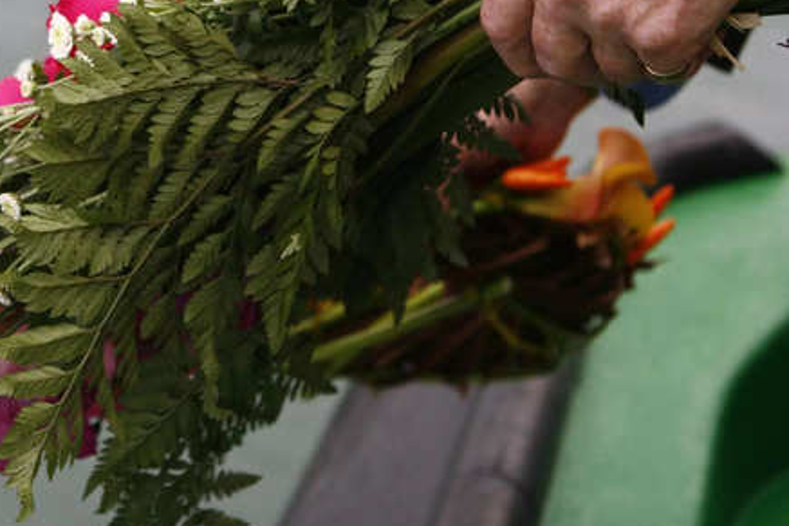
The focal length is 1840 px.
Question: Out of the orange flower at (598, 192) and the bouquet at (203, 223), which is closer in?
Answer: bouquet

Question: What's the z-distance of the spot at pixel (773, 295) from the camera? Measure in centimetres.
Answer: 135.7

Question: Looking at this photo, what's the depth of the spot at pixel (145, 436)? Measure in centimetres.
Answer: 76.2

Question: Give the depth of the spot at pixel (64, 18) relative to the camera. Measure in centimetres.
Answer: 76.6

